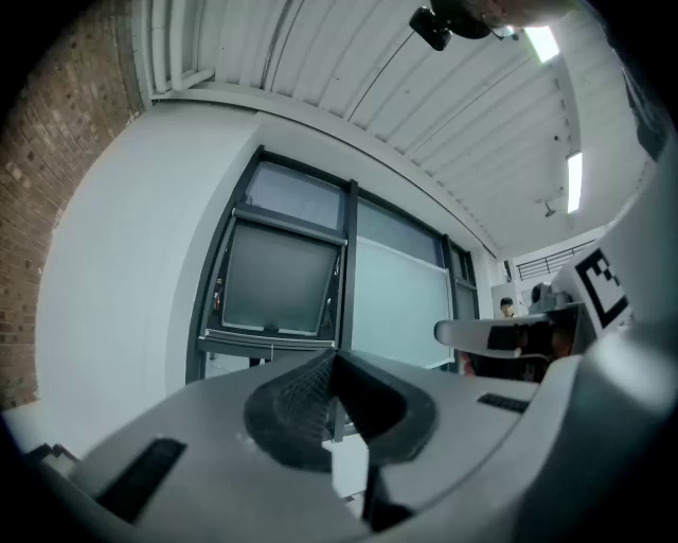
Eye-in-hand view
Query: How far back from the lens is pixel x=241, y=316?
Result: 108.4 cm.
Query: Report the depth value at pixel x=292, y=127.
Result: 99.4 cm.
Query: Is pixel x=234, y=216 farther from the camera than pixel x=470, y=249, or is it the other way around?
Result: Pixel x=470, y=249.
Query: Using depth, how far is pixel x=293, y=229 from pixel x=292, y=127?
Result: 86.0 cm.
Query: At what distance from the camera does pixel x=293, y=229 appear?
Result: 105.4 cm.
Query: Pixel x=440, y=280 vs pixel x=305, y=323: is the first one nearer the camera?
Result: No.
